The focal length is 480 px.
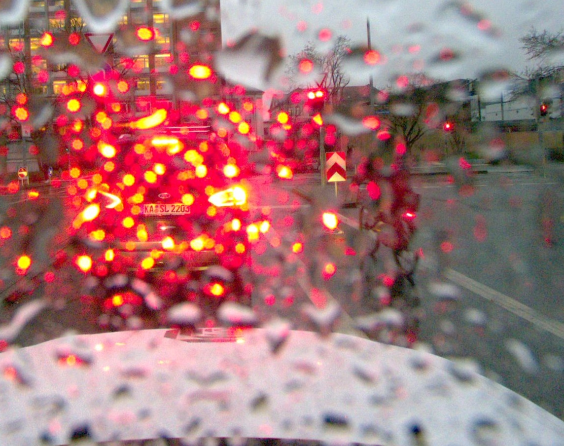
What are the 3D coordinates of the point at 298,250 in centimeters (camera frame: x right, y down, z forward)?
(32, 67, 1294)

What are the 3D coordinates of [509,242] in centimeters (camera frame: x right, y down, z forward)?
(334, 23, 814)

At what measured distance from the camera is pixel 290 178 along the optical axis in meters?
12.9

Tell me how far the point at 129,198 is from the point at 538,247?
598 centimetres

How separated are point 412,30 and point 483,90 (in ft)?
249

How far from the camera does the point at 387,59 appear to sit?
12.1m

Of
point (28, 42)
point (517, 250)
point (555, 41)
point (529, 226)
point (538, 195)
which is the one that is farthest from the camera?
point (555, 41)

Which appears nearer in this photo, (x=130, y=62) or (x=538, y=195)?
(x=130, y=62)

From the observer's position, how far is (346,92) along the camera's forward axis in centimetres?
1245

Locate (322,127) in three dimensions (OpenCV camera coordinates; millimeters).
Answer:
(996, -2468, 12698)

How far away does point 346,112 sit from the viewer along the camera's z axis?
496 inches

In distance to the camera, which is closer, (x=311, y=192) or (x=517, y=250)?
(x=517, y=250)

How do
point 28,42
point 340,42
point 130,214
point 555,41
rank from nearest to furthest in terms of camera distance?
point 130,214 → point 28,42 → point 340,42 → point 555,41

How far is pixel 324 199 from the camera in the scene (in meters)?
12.9

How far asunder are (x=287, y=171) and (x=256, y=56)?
4.65m

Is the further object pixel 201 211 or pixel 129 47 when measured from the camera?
pixel 129 47

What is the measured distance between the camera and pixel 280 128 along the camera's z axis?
1277 cm

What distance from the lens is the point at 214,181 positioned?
4823mm

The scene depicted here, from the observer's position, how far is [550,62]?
5018 centimetres

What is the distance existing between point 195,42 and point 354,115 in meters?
5.84

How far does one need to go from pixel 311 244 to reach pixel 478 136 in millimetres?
50959

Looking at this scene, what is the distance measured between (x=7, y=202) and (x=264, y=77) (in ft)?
63.3

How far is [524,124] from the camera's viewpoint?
58759 mm
